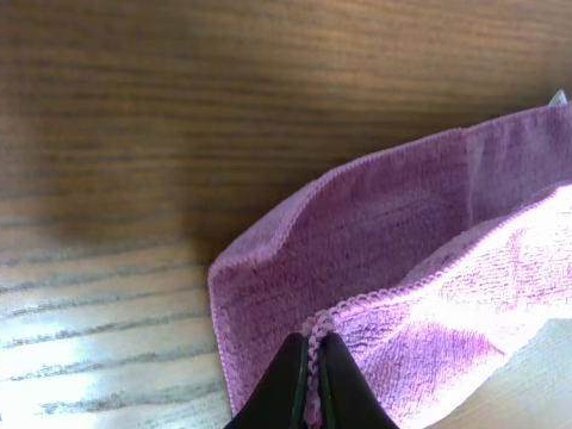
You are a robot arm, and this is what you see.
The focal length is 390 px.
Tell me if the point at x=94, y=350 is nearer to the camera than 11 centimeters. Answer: no
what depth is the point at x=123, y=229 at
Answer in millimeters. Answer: That's 148 millimeters.
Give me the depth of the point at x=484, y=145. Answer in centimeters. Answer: The camera is 21.8 centimeters from the point at x=484, y=145.
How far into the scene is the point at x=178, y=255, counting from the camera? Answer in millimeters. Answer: Roughly 158 millimeters from the viewpoint.
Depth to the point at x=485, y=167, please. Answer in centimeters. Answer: About 22.0 centimeters from the camera.
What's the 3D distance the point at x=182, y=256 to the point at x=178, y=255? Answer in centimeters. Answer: The distance is about 0.2 centimeters.
